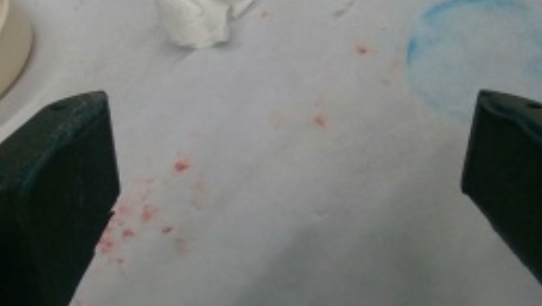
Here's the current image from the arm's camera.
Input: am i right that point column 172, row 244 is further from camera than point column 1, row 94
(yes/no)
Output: no
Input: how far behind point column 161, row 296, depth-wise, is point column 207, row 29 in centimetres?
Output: 4.8
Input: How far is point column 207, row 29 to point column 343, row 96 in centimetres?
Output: 6.4
